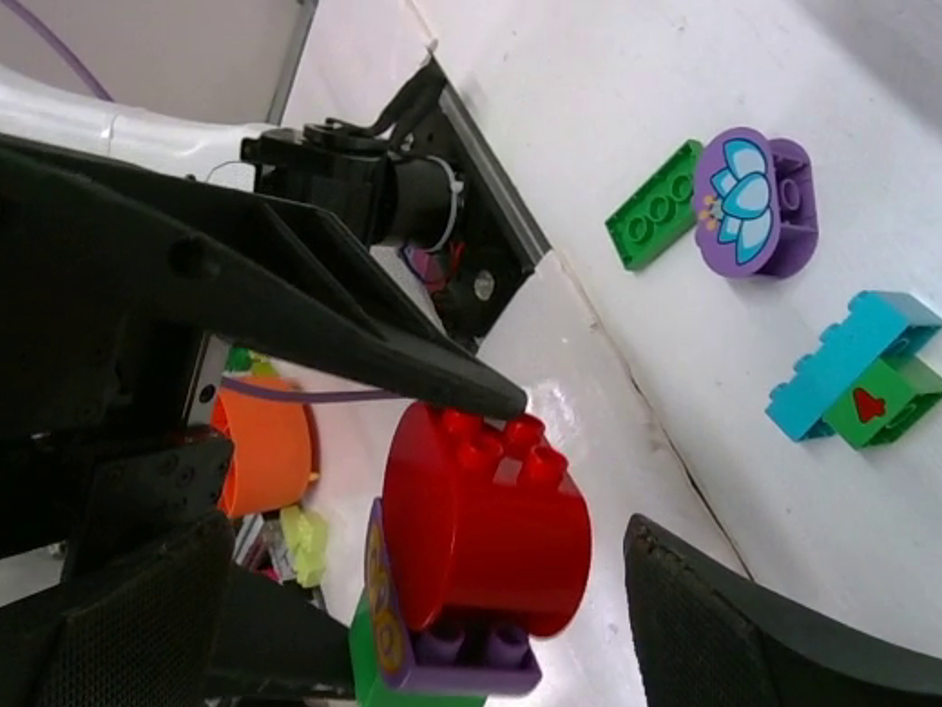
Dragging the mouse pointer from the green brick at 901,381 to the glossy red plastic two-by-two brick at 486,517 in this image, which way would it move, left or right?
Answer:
left
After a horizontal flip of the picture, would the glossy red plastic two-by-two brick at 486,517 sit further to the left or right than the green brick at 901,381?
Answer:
right
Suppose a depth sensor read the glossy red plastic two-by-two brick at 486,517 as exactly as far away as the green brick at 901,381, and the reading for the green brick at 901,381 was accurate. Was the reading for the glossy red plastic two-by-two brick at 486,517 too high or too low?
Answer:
too high
